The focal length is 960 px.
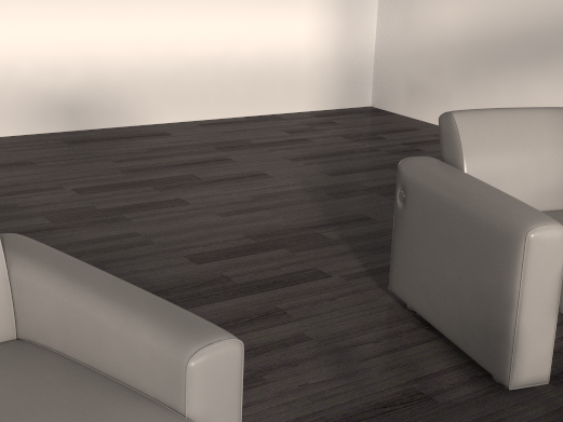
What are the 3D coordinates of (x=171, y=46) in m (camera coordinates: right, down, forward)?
(-0.69, -1.04, 6.14)

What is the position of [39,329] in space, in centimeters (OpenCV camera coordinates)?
(-52, 26, 215)

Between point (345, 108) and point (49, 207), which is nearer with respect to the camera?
point (49, 207)

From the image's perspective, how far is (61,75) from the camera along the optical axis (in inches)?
228

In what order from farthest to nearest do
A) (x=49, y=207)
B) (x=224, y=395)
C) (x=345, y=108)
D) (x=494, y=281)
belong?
1. (x=345, y=108)
2. (x=49, y=207)
3. (x=494, y=281)
4. (x=224, y=395)

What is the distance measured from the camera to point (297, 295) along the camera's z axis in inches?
138

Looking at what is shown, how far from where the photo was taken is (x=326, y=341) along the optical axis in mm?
3118

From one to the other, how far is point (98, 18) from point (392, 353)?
351 centimetres

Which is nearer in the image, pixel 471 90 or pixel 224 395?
pixel 224 395

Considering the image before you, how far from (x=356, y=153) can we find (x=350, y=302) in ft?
7.70

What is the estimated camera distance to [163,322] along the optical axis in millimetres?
1888

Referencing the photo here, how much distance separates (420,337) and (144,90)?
11.3ft

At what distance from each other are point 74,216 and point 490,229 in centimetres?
215

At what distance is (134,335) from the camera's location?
1.89m

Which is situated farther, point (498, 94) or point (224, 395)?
point (498, 94)

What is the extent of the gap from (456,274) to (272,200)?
5.93 ft

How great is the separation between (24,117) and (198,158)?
1.11m

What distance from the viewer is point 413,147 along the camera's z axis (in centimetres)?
592

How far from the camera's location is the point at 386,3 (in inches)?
272

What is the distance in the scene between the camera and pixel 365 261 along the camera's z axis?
152 inches

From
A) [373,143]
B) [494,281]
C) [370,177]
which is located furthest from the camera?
[373,143]

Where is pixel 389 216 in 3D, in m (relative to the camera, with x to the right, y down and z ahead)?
(0.51, 0.03, 4.48)

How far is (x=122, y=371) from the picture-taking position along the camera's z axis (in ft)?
6.36
